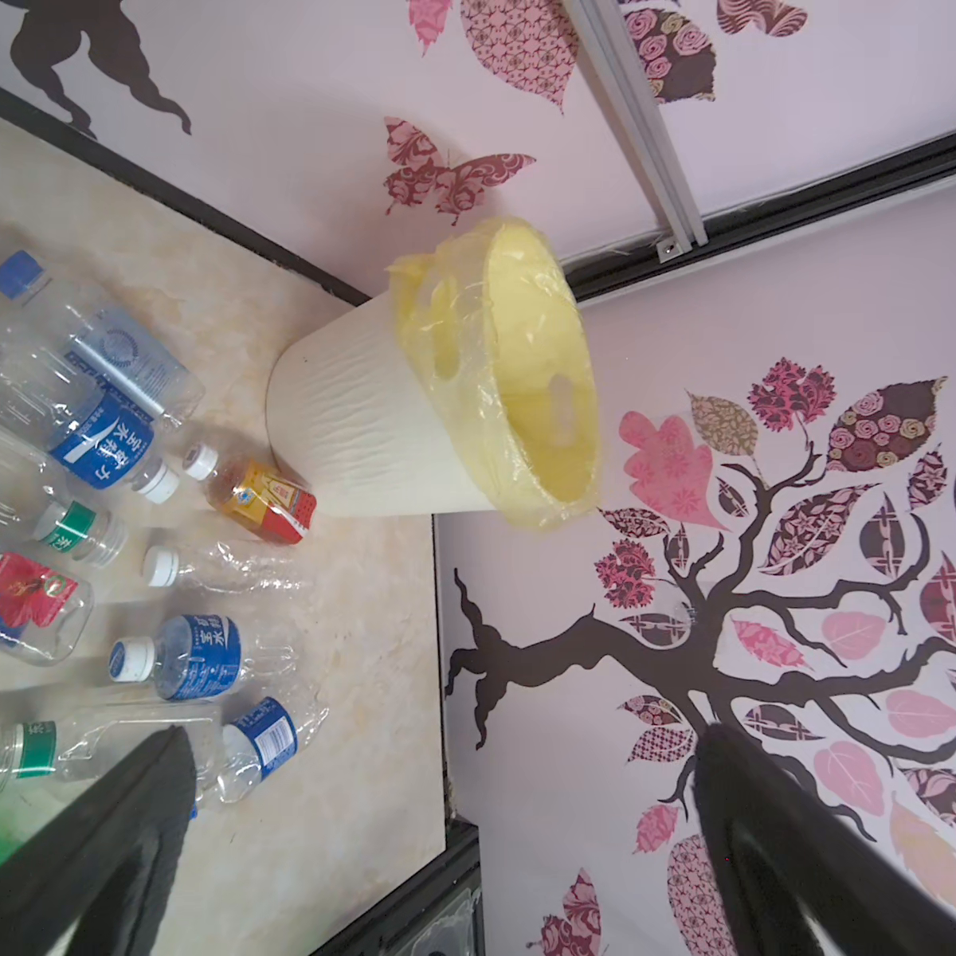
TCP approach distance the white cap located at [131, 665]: 24 cm.
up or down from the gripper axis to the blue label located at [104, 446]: Down.
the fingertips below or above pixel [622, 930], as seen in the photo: Above.
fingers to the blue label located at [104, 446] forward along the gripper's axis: 30 cm.
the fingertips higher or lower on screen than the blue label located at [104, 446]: Lower.
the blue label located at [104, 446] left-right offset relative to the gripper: Left by 25 cm.
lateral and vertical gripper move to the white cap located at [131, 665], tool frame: Left by 23 cm / down by 23 cm.
